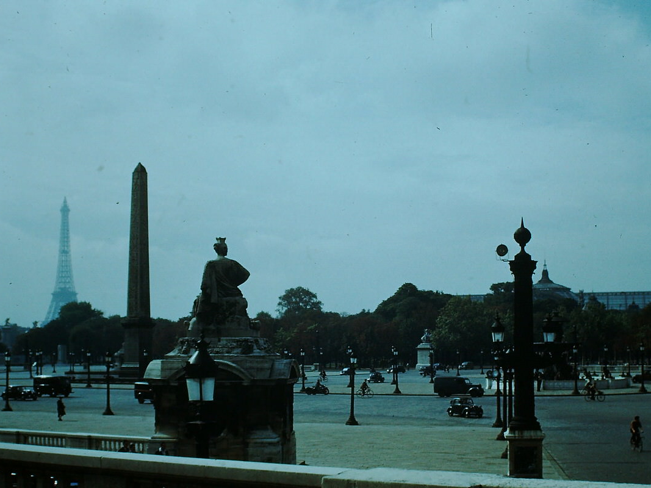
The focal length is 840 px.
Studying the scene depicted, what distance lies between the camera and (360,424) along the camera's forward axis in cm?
4140

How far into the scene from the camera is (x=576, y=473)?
2340 centimetres

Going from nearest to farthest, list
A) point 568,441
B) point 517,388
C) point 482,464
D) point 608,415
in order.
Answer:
1. point 517,388
2. point 482,464
3. point 568,441
4. point 608,415

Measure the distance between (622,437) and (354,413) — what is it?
1737 centimetres

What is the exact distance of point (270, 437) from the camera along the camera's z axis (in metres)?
20.8

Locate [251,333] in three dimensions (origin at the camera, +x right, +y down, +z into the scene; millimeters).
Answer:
(-1950, 2378, 22291)

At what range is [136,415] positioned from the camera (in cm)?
4658

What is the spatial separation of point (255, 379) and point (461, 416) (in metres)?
28.4

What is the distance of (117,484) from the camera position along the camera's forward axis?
717 cm

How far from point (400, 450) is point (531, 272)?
16.4 metres

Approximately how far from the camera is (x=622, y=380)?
2840 inches

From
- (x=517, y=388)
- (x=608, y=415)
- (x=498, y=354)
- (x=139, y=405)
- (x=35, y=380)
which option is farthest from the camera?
(x=35, y=380)

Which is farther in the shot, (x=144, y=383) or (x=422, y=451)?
(x=144, y=383)

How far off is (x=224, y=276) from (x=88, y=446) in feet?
17.9

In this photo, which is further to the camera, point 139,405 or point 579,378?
point 579,378

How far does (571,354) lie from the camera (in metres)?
72.2

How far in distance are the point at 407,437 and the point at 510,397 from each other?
8492mm

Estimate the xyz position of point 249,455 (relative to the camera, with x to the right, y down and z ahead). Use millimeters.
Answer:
(-1841, 5162, 20540)

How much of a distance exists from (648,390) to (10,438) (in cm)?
5773

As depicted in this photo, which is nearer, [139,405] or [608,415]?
[608,415]

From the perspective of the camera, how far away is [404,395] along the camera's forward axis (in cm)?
6710

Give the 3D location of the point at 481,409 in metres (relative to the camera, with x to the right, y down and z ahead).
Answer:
(8.88, 9.42, 47.93)

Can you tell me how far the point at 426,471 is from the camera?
573 centimetres
